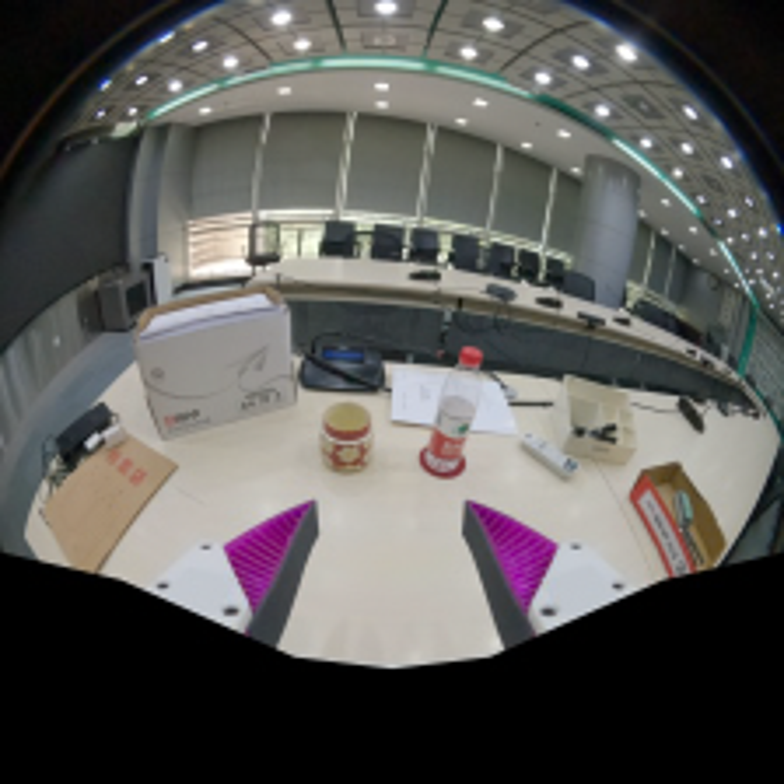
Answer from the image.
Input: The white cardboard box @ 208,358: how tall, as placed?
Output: 9.0in.
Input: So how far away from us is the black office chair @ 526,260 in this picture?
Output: 202.0in.
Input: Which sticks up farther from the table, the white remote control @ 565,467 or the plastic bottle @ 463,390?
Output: The plastic bottle.
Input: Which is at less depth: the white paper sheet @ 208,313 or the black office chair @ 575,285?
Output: The white paper sheet.
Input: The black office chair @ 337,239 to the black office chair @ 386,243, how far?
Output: 29.1in.
